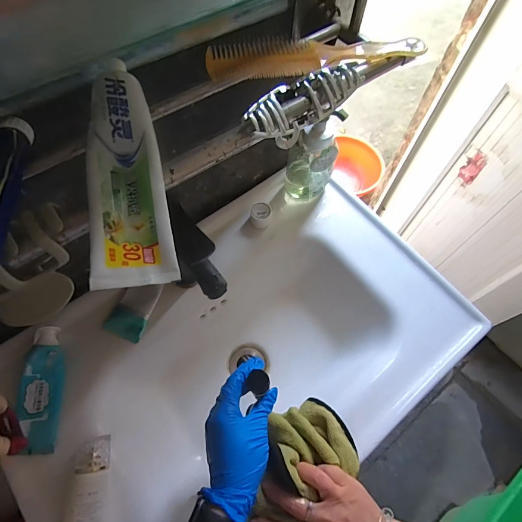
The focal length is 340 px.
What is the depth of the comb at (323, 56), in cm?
31.6
